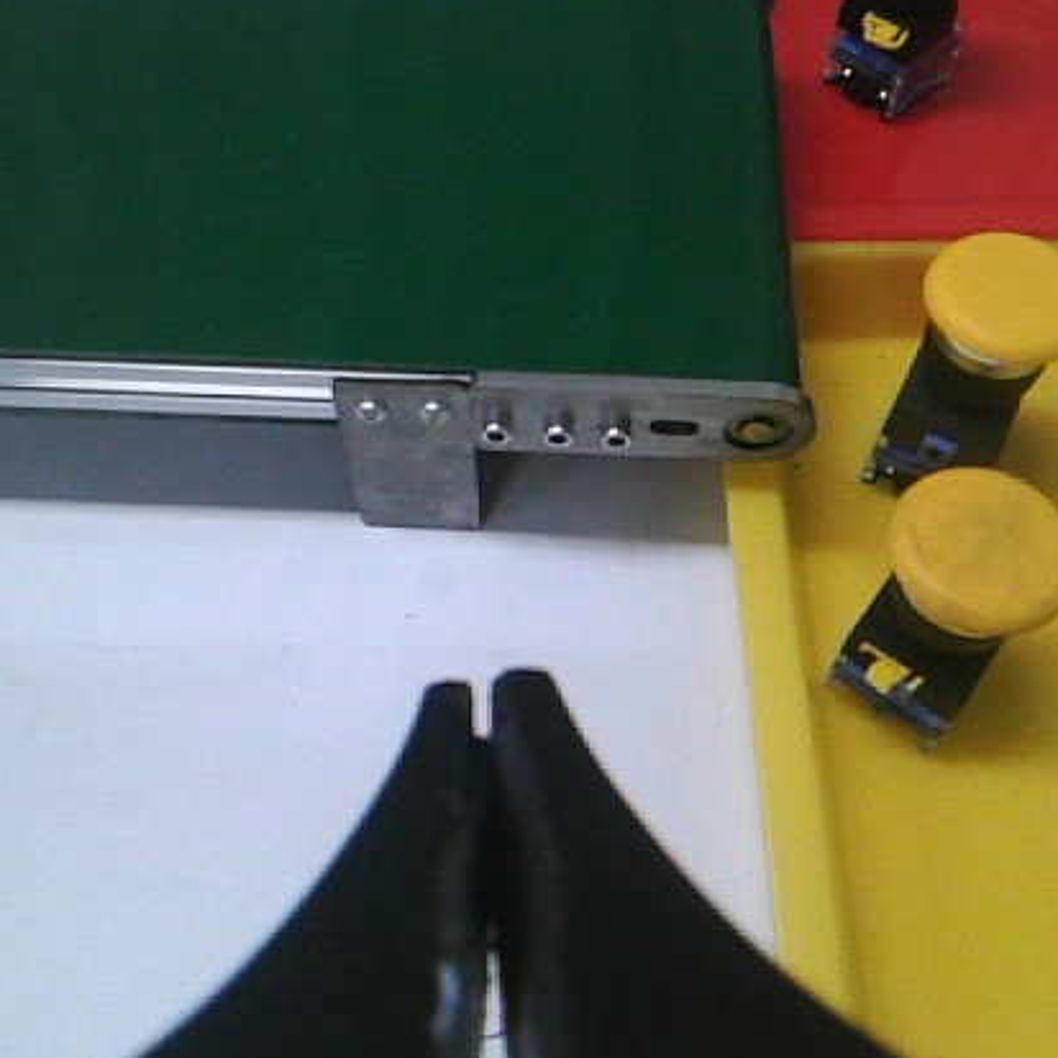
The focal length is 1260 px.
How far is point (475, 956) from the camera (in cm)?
7.5
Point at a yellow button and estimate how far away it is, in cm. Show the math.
Position in the image: (984, 552)
Edge pixels: (983, 470), (983, 636)
Span in pixels = 636 - 470 = 166 px
True span ≈ 3.6 cm
Depth = focal length · true span / span in pixels = 1260 · 3.6 / 166 = 27.3 cm
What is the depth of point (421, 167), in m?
0.333
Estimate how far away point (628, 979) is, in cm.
6.8
